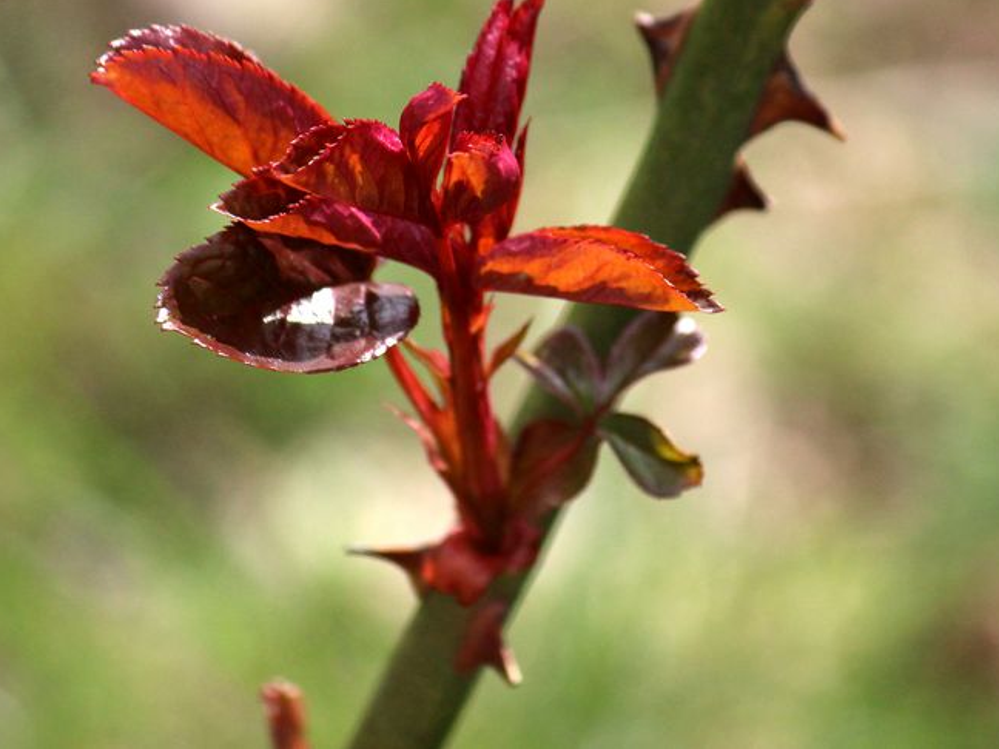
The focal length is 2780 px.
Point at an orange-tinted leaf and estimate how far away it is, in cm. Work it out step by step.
Location: (282, 301)
Endpoints: (159, 285), (415, 322)
Apparent size = √((415 - 159)² + (322 - 285)²) = 259 px
True size ≈ 2.1 cm
Depth = focal length · true size / apparent size = 2780 · 2.1 / 259 = 22.5 cm
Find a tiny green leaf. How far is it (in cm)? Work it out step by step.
Location: (651, 455)
Endpoints: (603, 418), (692, 487)
Apparent size = √((692 - 603)² + (487 - 418)²) = 113 px
True size ≈ 1.0 cm
Depth = focal length · true size / apparent size = 2780 · 1.0 / 113 = 24.6 cm
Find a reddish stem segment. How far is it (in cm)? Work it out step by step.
Location: (472, 395)
Endpoints: (454, 238), (487, 549)
Apparent size = √((487 - 454)² + (549 - 238)²) = 313 px
True size ≈ 2.7 cm
Depth = focal length · true size / apparent size = 2780 · 2.7 / 313 = 24.0 cm
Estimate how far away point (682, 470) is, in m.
0.25
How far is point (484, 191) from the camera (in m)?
0.23
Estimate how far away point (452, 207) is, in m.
0.23
